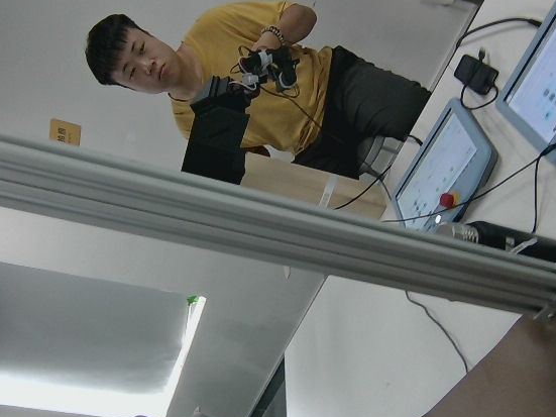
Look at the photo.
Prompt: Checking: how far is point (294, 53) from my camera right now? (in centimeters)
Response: ~150.8 cm

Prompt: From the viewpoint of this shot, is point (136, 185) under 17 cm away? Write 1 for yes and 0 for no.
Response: 0

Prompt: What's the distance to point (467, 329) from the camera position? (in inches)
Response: ~32.7 in

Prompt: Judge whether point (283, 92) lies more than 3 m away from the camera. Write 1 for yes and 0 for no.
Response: 0

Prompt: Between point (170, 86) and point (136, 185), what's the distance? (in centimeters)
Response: ~117.8 cm

